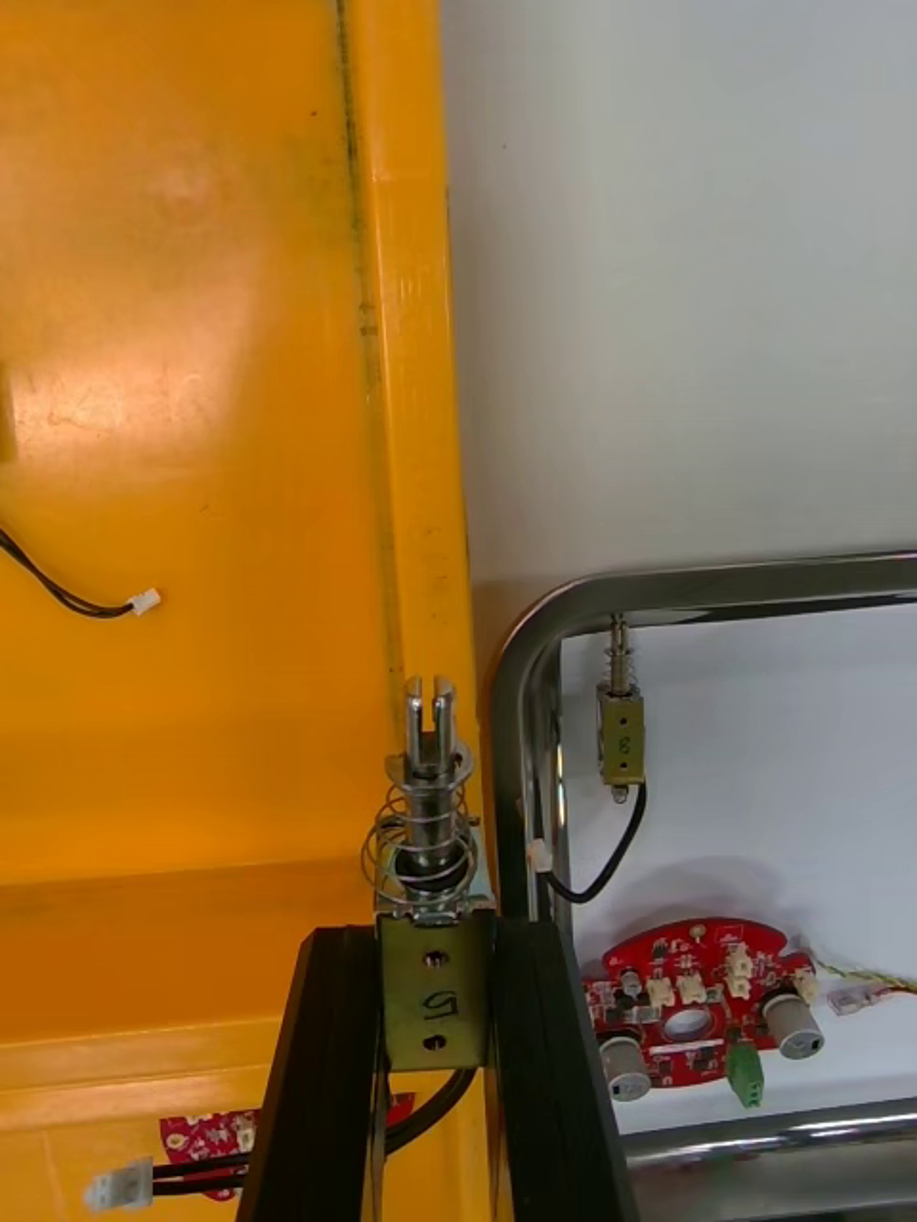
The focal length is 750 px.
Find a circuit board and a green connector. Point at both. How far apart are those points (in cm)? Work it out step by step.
Circuit board: pixel (682, 999), depth: about 26.7 cm
Green connector: pixel (744, 1066), depth: about 27.9 cm
Gap in the image plane: about 4.2 cm
Depth gap = 27.9 - 26.7 = 1.2 cm
Distance = sqrt(gap in the image plane^2 + depth gap^2) = sqrt(4.2^2 + 1.2^2) = 4.4 cm
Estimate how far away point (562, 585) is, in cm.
22.2
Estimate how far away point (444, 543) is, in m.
0.171
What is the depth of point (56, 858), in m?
0.254
